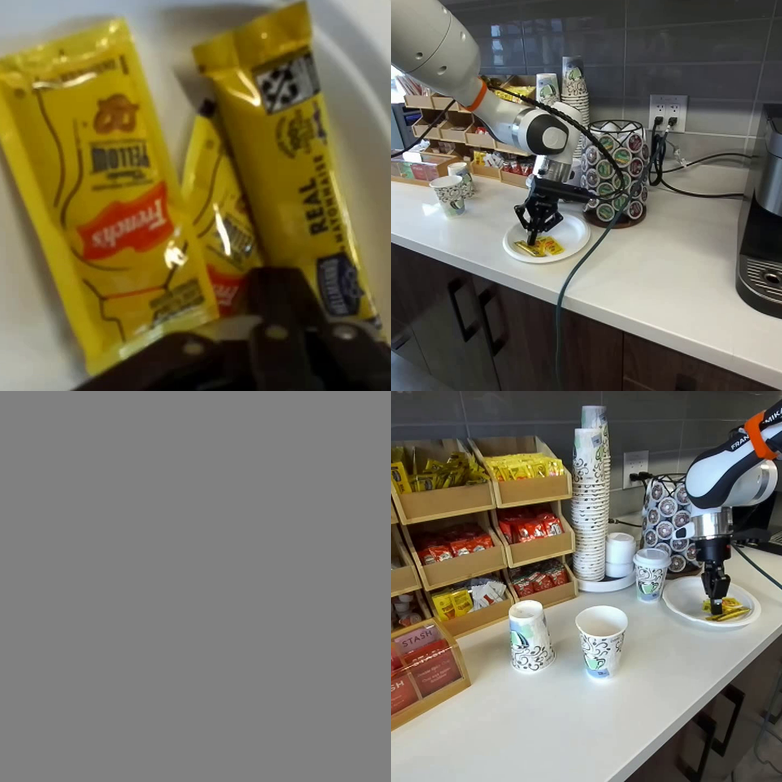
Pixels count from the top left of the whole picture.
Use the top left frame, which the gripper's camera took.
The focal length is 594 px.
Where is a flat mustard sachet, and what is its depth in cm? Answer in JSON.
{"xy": [96, 191], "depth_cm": 14.4}
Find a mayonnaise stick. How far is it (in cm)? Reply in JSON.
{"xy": [290, 158], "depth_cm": 15.6}
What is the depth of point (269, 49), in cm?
14.7
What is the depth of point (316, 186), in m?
0.16
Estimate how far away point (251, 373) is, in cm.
10.7
